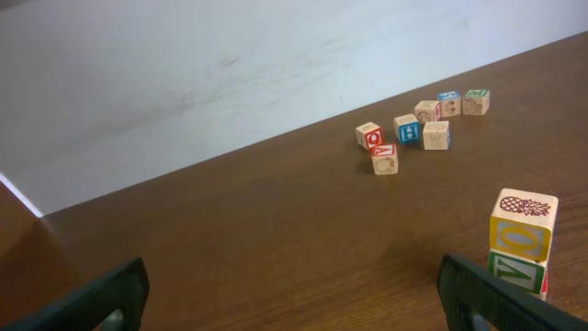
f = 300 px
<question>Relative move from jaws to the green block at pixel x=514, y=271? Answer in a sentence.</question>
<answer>The three-part move needed to put the fingertips on the green block at pixel x=514, y=271 is 15 centimetres to the right, 8 centimetres down and 8 centimetres forward.</answer>
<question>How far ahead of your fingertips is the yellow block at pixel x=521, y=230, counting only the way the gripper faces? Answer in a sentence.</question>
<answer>Moving straight along its axis, the tool tip reaches the level of the yellow block at pixel x=521, y=230 after 8 centimetres.</answer>
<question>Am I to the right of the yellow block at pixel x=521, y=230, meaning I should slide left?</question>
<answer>No</answer>
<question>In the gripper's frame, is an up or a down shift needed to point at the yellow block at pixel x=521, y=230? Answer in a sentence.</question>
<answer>To aim directly at the yellow block at pixel x=521, y=230, the end effector must shift, in its own frame, down.</answer>
